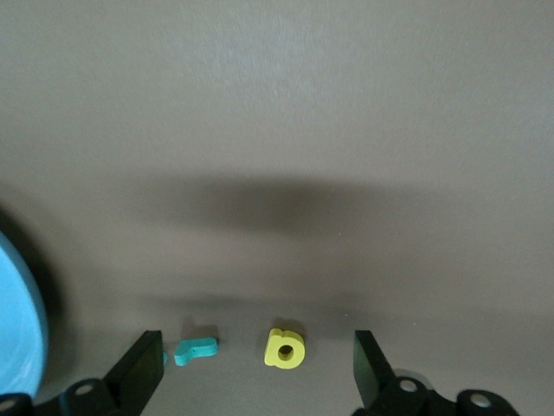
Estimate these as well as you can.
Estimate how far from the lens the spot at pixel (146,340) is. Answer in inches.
5.4 in
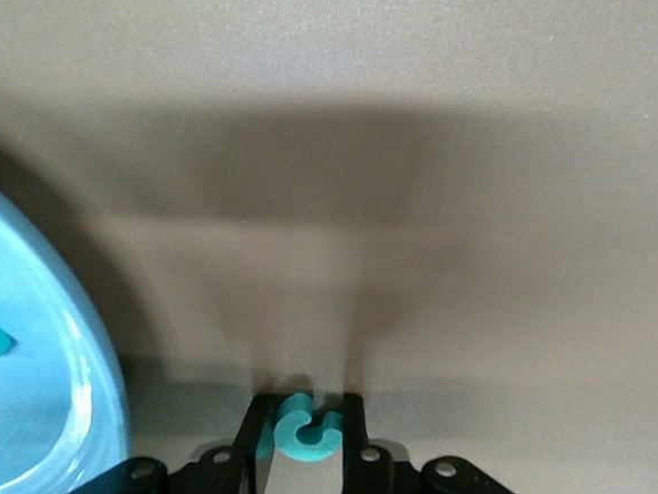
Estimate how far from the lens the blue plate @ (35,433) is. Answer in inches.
6.0 in
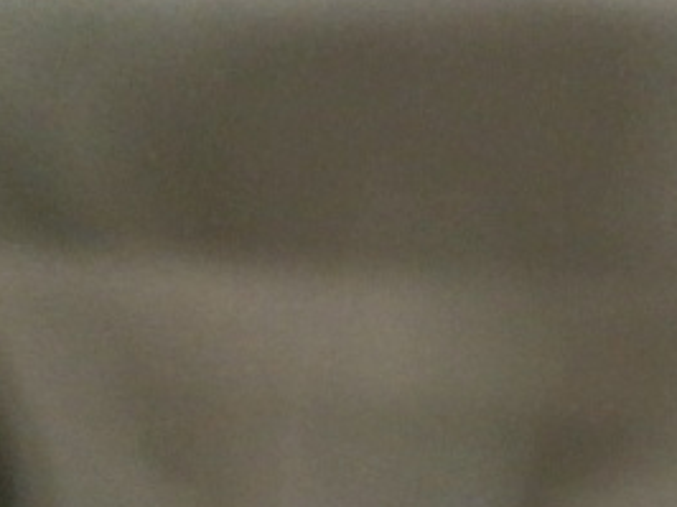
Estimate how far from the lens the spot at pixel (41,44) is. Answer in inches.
5.0 in
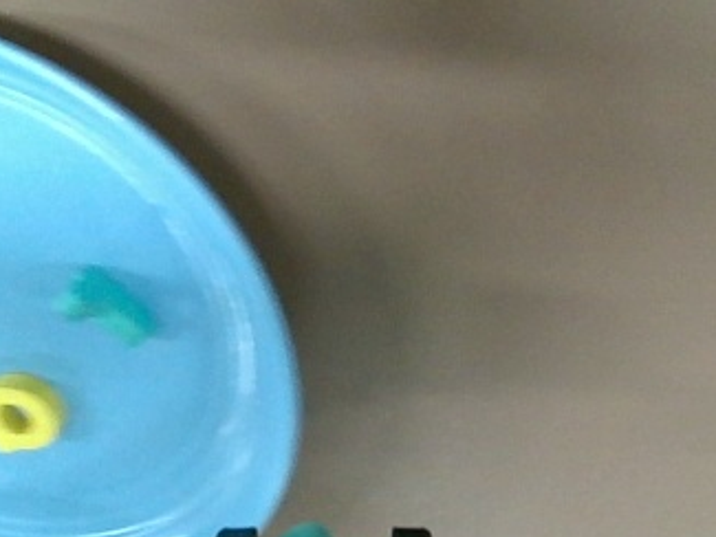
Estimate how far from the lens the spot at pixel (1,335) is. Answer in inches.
9.8 in
